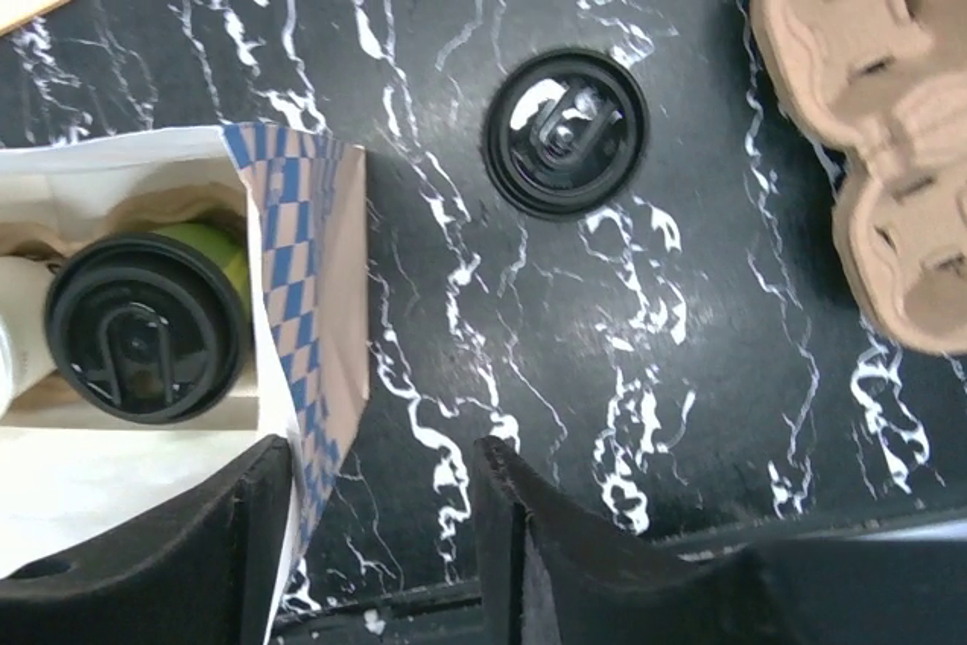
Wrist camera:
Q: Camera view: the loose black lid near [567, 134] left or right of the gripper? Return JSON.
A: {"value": "right"}
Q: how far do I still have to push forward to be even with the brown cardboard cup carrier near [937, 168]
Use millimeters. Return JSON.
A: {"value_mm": 182}
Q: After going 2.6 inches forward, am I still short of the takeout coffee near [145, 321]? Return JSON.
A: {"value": true}
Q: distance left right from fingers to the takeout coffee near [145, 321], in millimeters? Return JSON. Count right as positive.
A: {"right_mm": -103}
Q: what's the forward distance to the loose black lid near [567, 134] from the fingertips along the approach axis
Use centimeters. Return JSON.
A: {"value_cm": 23.3}
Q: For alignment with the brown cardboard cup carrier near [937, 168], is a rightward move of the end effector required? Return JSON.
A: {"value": true}
